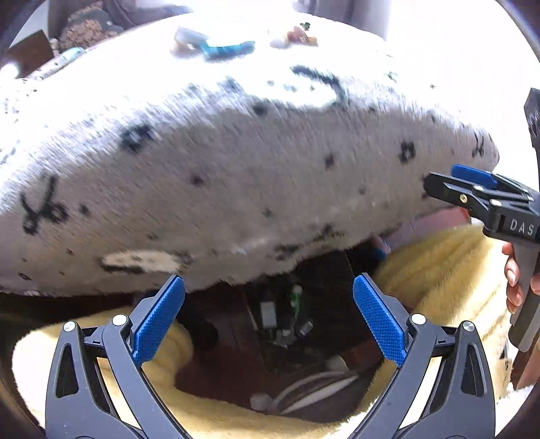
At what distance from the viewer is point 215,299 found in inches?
20.33

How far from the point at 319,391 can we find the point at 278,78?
1.516 feet

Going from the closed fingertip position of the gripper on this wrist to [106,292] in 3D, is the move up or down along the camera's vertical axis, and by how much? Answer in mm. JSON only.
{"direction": "down", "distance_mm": 75}

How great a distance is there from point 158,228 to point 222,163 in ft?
0.24

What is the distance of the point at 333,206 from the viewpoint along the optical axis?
0.656 feet

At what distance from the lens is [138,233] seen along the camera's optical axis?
0.478 ft

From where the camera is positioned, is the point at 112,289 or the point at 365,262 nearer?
the point at 112,289

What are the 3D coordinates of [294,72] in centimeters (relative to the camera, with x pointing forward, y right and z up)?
(15.6, 2.1, 13.2)

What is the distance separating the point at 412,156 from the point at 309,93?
131mm

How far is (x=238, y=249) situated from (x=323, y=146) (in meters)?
0.13

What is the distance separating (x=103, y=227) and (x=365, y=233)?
1.029 ft

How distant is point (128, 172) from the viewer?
0.394 ft

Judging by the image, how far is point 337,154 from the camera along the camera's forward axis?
0.520 feet

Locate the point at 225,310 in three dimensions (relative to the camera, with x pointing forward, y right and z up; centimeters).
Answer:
(50.2, -11.9, -24.5)

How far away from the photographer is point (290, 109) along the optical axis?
14.0 centimetres

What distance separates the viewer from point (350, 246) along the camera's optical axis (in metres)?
0.30

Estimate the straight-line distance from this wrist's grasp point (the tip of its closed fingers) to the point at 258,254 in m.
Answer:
0.10

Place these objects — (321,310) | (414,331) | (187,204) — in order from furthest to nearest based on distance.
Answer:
(321,310) > (187,204) > (414,331)

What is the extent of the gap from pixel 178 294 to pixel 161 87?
168mm

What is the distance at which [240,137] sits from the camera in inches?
5.33

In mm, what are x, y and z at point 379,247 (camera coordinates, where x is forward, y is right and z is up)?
(538, 315, -86)

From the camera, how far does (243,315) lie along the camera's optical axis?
1.630 ft

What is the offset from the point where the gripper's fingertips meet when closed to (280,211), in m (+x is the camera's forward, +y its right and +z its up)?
(0.050, 0.009, 0.040)

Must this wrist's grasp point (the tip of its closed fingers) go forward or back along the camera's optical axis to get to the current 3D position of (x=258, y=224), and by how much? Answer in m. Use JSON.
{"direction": "forward", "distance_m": 0.054}

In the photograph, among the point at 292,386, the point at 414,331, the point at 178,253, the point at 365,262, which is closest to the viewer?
the point at 414,331

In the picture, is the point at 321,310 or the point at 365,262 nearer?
the point at 321,310

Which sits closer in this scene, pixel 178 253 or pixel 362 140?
pixel 362 140
